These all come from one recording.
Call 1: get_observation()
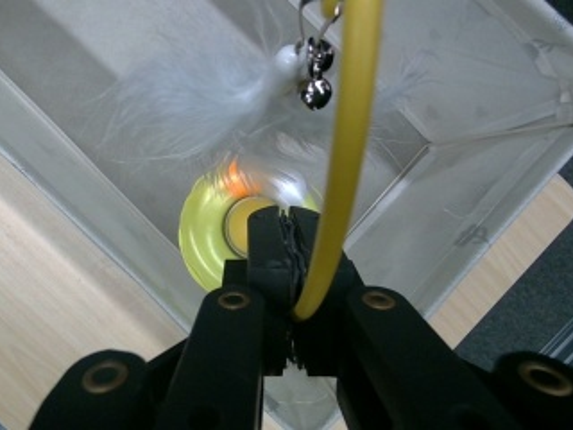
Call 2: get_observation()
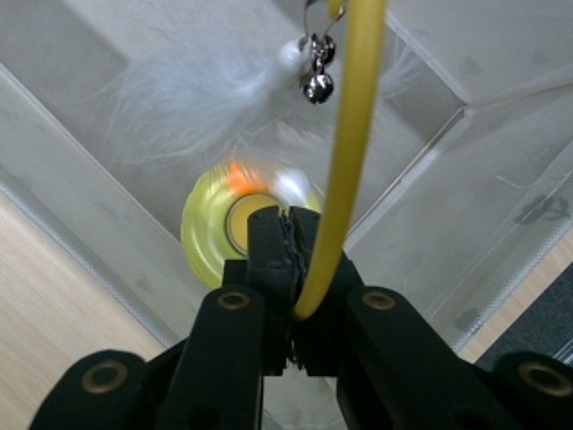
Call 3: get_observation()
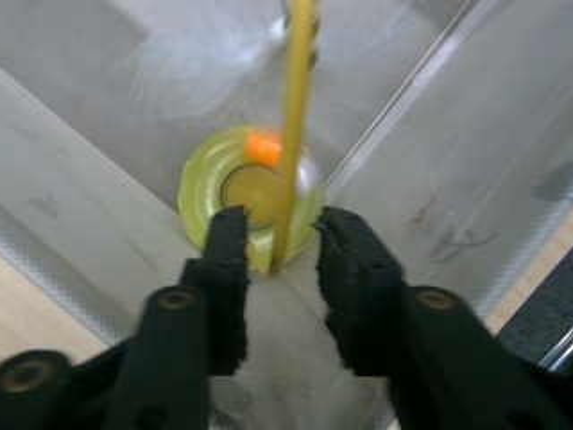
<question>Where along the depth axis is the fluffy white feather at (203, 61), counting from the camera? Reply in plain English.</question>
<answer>The camera is 10.4 inches from the fluffy white feather at (203, 61).</answer>
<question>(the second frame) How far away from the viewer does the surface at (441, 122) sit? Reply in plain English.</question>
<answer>Roughly 14.1 inches.</answer>
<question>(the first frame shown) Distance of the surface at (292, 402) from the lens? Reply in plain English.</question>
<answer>9.1 inches or so.</answer>
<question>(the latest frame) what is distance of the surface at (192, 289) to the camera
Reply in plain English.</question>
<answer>Around 3.0 inches.</answer>
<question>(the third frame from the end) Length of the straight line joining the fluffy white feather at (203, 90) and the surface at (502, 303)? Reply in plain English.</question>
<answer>Approximately 41.9 inches.</answer>
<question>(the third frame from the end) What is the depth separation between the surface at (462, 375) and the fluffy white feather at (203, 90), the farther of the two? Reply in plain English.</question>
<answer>Roughly 13.1 inches.</answer>
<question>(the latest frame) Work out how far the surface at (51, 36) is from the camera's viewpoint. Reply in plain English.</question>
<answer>Roughly 9.9 inches.</answer>
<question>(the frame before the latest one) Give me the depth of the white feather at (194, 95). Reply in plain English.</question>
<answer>13.0 inches, roughly.</answer>
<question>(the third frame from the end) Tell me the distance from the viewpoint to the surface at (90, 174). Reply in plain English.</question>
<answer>It's 14.5 inches away.</answer>
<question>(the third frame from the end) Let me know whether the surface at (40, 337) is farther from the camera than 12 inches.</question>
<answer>Yes.</answer>
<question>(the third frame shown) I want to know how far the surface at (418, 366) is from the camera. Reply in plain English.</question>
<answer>The camera is 2.6 inches from the surface at (418, 366).</answer>
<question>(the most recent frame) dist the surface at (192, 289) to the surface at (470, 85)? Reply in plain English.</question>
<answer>Roughly 7.2 inches.</answer>
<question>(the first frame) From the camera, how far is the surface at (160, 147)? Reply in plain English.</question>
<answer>The camera is 15.1 inches from the surface at (160, 147).</answer>
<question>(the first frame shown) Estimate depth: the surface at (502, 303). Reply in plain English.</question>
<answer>Maybe 44.3 inches.</answer>
